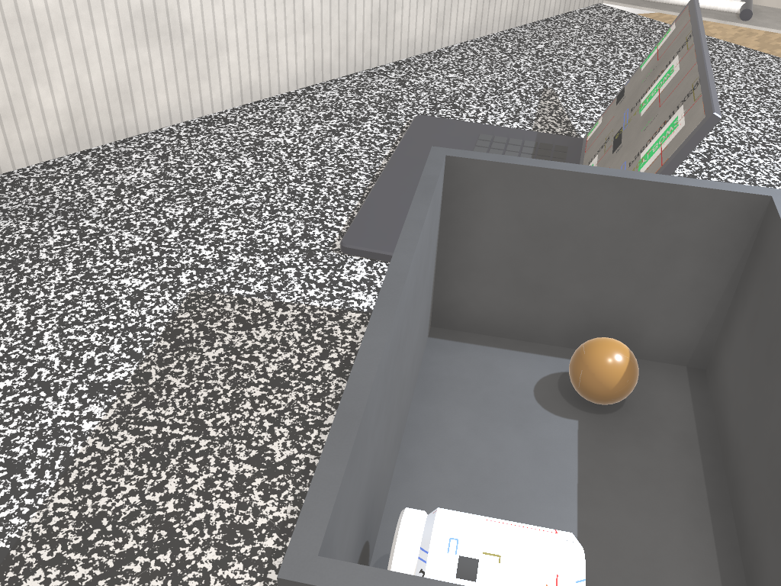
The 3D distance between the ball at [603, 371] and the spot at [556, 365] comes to 7.0 cm.
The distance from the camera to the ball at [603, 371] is 57.8 cm.
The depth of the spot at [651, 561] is 49.6 cm.
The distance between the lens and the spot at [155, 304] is 69.5 cm.
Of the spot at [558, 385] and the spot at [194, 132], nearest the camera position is the spot at [558, 385].
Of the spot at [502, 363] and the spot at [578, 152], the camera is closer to the spot at [502, 363].
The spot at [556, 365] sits 64.5 cm from the camera.
